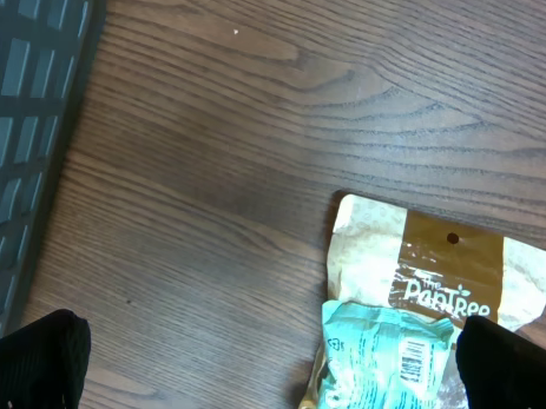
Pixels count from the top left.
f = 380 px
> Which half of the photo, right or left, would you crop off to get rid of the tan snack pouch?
Right.
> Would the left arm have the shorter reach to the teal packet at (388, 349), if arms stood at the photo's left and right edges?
No.
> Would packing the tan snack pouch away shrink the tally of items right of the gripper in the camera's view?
Yes.
